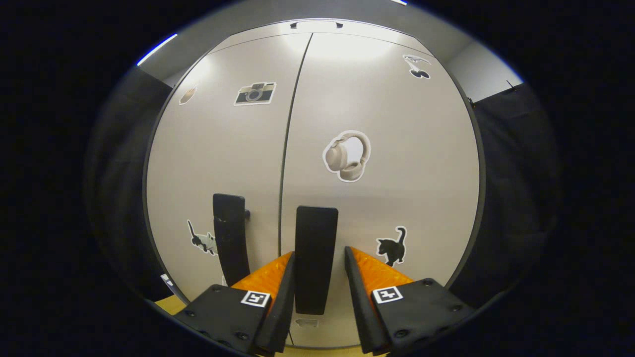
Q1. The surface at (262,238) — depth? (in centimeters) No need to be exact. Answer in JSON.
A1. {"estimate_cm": 15}

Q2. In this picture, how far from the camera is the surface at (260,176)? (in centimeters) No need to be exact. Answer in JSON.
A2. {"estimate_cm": 15}

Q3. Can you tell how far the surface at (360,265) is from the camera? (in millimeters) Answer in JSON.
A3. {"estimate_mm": 105}

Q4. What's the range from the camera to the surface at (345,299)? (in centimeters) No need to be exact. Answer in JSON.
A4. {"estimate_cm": 14}

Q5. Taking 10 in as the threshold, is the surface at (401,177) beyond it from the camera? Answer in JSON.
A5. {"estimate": false}

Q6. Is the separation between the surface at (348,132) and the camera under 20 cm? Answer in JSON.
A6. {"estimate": true}

